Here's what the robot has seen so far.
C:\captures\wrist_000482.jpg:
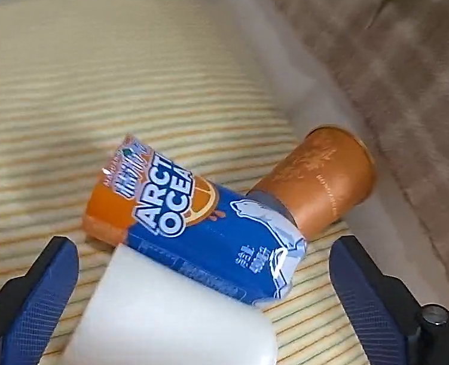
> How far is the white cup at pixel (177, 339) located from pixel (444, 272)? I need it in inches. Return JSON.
{"answer_in": 8.6}
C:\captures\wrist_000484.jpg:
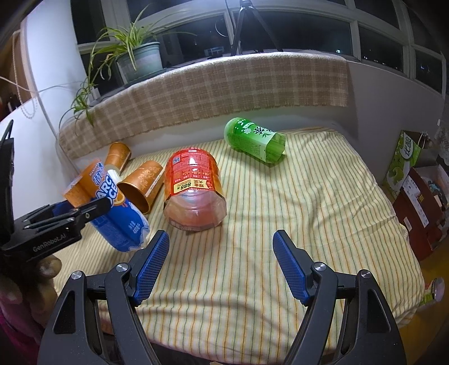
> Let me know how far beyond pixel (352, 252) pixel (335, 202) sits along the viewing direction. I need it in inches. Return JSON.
{"answer_in": 2.3}
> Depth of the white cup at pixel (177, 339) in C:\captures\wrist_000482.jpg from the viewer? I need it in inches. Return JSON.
{"answer_in": 6.1}
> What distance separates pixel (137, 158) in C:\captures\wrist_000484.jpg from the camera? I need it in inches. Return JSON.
{"answer_in": 17.9}
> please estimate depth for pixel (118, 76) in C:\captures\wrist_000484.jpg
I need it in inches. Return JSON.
{"answer_in": 33.0}
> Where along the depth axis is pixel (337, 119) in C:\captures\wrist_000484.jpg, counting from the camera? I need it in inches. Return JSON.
{"answer_in": 14.3}
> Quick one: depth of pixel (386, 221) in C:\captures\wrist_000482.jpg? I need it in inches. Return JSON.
{"answer_in": 11.4}
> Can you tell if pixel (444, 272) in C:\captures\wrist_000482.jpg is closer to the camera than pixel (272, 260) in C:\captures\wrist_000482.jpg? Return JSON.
{"answer": false}
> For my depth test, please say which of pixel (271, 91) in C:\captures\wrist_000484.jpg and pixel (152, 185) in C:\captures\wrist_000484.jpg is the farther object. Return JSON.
{"answer": "pixel (271, 91) in C:\\captures\\wrist_000484.jpg"}
